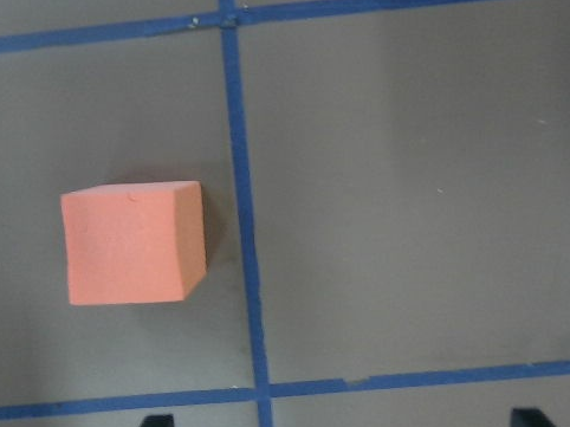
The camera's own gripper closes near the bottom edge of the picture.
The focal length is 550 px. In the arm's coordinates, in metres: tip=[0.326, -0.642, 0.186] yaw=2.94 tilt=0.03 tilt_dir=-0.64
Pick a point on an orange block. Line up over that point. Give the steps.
Orange block: at (134, 235)
Going straight down, the gripper lands at: (327, 288)
Offset right in the image: about -0.102 m
Offset up in the image: about 0.044 m
Image right, in the arm's axes = (cos(yaw), sin(yaw)) = (cos(2.94), sin(2.94)) = (-0.980, 0.200)
Image up, in the arm's axes = (-sin(yaw), cos(yaw)) = (-0.200, -0.980)
Move = offset right * image right + offset up * image up = -0.102 * (-0.980, 0.200) + 0.044 * (-0.200, -0.980) = (0.091, -0.064) m
Goal = tip + move = (0.326, -0.642) + (0.091, -0.064) = (0.417, -0.706) m
Length of the move = sqrt(0.091^2 + (-0.064)^2) = 0.111 m
Lined up to begin with (within 0.02 m)? 0.111 >= 0.02, so no
